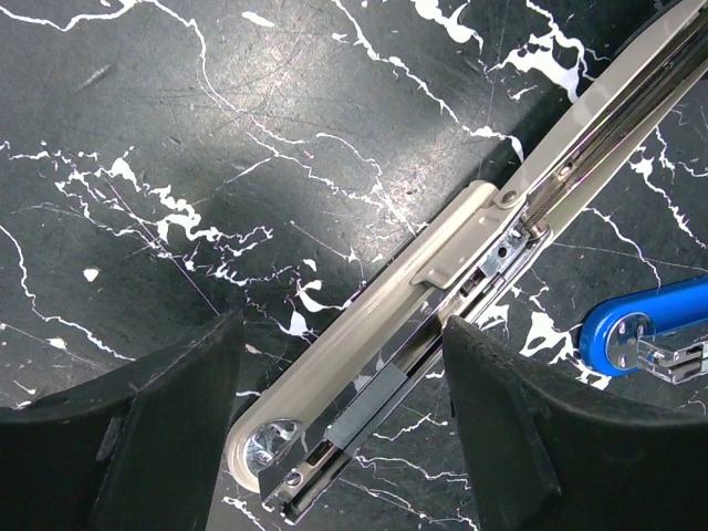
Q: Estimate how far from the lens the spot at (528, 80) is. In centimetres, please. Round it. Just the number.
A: 17
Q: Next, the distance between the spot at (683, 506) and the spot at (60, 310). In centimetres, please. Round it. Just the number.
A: 17
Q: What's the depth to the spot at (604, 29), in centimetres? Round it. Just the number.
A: 18
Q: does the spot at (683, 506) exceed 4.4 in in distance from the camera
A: Nope
